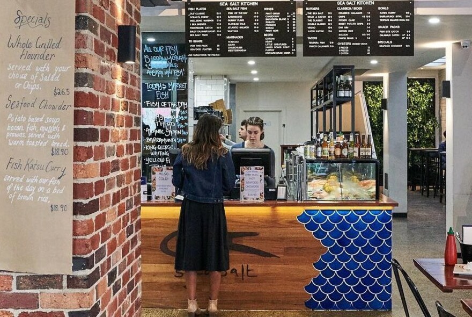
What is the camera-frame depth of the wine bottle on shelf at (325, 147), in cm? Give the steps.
Edge pixels: (325, 135), (325, 158)
True size across the line of sight ~ 20.6 cm
Apparent size = 158 - 135 = 23 px
Focal length ~ 480 px
Distance from the camera = focal length * true size / apparent size = 480 * 20.6 / 23 = 429.9 cm
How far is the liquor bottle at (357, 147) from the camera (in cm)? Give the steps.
Edge pixels: (357, 133), (356, 158)
True size across the line of sight ~ 21.9 cm
Apparent size = sqrt((357 - 356)**2 + (158 - 133)**2) = 25 px
Distance from the camera = focal length * true size / apparent size = 480 * 21.9 / 25 = 420.5 cm
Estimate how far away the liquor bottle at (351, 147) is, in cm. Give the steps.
Edge pixels: (351, 133), (349, 158)
True size across the line of sight ~ 22.9 cm
Apparent size = sqrt((351 - 349)**2 + (158 - 133)**2) = 25 px
Distance from the camera = focal length * true size / apparent size = 480 * 22.9 / 25 = 439.7 cm
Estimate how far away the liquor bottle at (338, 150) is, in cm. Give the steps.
Edge pixels: (337, 141), (337, 158)
True size across the line of sight ~ 15.6 cm
Apparent size = 158 - 141 = 17 px
Distance from the camera = focal length * true size / apparent size = 480 * 15.6 / 17 = 440.5 cm
